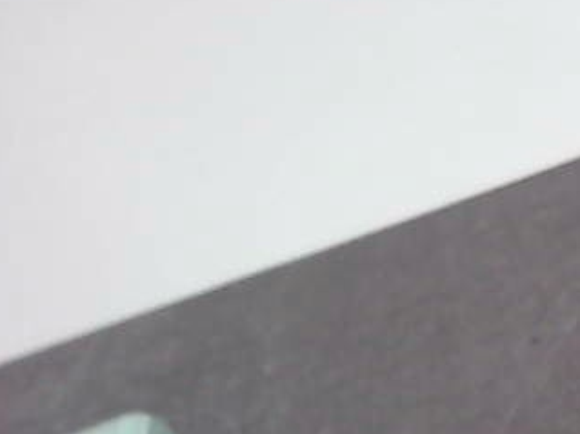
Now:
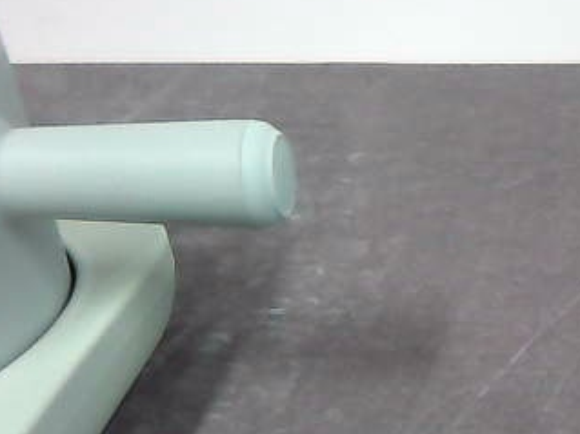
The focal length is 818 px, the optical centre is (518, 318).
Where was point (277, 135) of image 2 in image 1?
[149, 422]
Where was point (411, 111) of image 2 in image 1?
[312, 303]
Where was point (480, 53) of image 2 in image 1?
[361, 225]
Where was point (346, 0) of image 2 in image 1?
[224, 223]
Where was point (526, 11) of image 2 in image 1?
[388, 176]
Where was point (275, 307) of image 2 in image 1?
out of view
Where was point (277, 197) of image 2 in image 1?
out of view
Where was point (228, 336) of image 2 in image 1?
out of view
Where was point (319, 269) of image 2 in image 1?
out of view
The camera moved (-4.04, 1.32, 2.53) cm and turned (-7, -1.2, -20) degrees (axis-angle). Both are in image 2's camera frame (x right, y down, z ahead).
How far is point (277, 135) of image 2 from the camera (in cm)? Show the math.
In image 1: (149, 422)
Lens distortion: small
Without the rotation = (149, 422) rotated by (7, 1.2, 20) degrees = (173, 195)
Parallax in x = 173 - 277 = -104 px
Pixels from centre = 173 - 518 = -345 px
Depth = (focal length * move right - pixels from centre * move ahead) / parallax = (818 * (-4.04) - (-345) * 2.53) / (-104) = (-3304.72 - (-872.85)) / (-104) = -2431.87 / (-104) = 23.4 cm
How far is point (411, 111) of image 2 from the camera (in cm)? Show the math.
In image 1: (312, 303)
Lens distortion: small
Without the rotation = (312, 303) rotated by (7, 1.2, 20) degrees = (362, 137)
Parallax in x = 362 - 411 = -49 px
Pixels from centre = 362 - 518 = -156 px
Depth = (focal length * move right - pixels from centre * move ahead) / parallax = (818 * (-4.04) - (-156) * 2.53) / (-49) = (-3304.72 - (-394.68)) / (-49) = -2910.04 / (-49) = 59.4 cm
